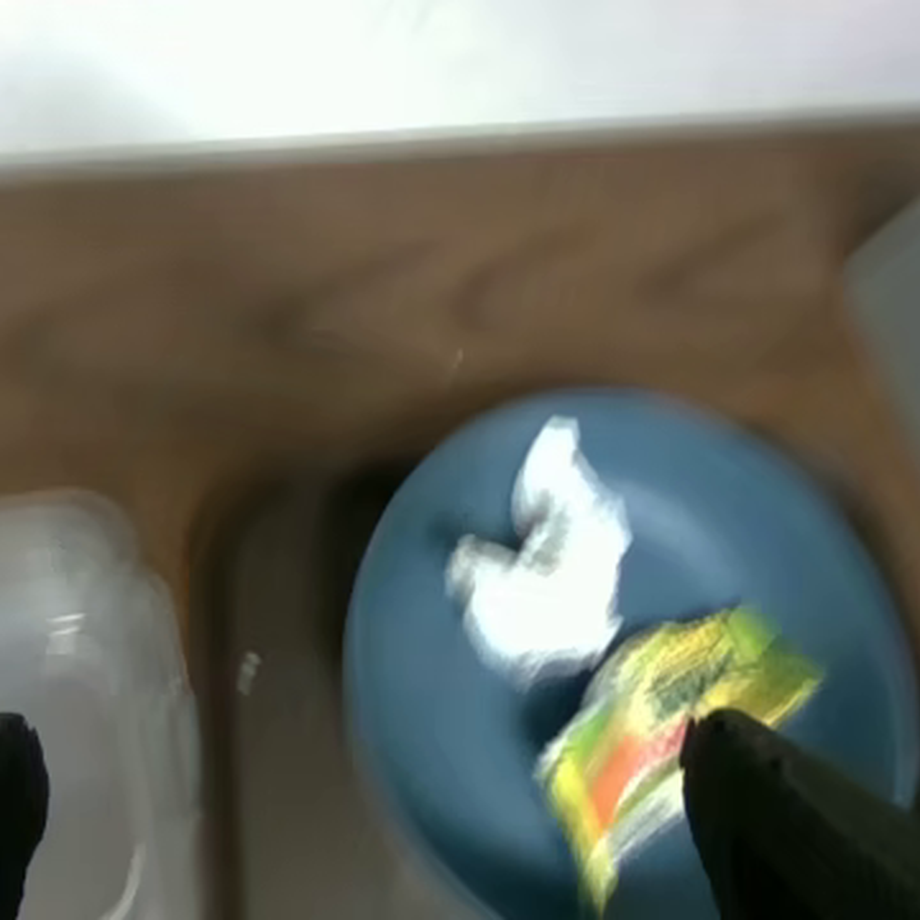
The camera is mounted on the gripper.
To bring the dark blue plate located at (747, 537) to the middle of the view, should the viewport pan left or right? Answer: right
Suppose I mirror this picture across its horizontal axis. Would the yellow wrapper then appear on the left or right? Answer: right
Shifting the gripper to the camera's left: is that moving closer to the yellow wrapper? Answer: no
